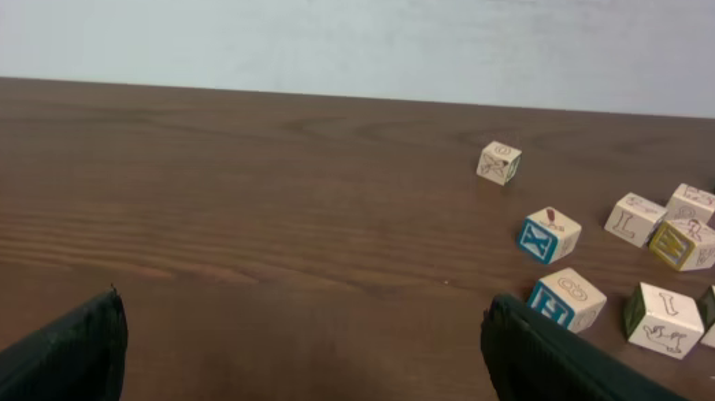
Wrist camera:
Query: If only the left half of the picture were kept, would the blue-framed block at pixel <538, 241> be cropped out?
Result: Yes.
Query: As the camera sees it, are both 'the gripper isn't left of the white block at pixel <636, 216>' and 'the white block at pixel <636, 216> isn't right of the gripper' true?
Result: No.
